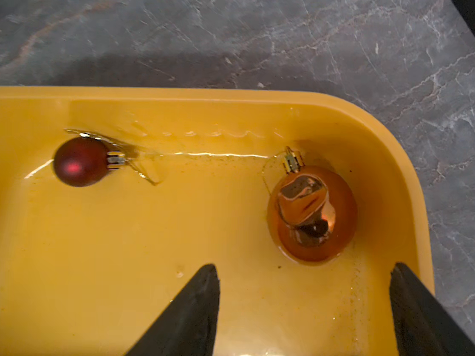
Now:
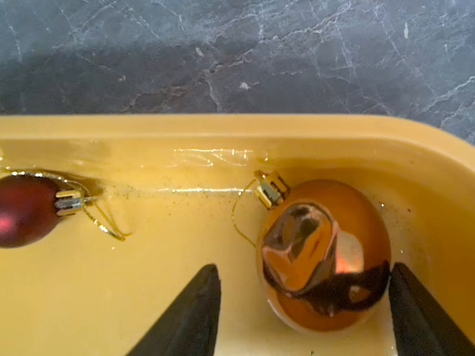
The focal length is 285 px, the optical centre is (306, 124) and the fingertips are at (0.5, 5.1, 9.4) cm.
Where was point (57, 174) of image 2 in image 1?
[110, 139]
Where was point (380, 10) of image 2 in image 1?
[359, 33]
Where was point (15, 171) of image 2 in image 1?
[82, 133]
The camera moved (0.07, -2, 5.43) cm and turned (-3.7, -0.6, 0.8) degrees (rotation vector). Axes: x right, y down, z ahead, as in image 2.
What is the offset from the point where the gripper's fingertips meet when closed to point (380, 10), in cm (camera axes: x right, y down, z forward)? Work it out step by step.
In image 1: (359, 33)
Lens distortion: small
With the camera's turn undone = (359, 33) rotated by (3.7, 0.6, -0.8) degrees = (362, 11)
Parallax in x = 362 - 380 = -18 px
Pixels from centre = 362 - 306 = 56 px
Depth = (focal length × move right - pixels from centre × move ahead) / parallax = (285 × 0.07 - 56 × 5.43) / (-18) = (19.95 - 304.08) / (-18) = -284.13 / (-18) = 15.8 cm
Right of the camera ≈ 4.1 cm
Down from the camera ≈ -5.9 cm
From the fingertips = (right, down, depth) - fingertips = (4.1, -5.9, 15.8) - (0.5, 5.1, 9.4) = (3.6, -11.0, 6.4) cm
Would the fingertips close on that exact spot? no
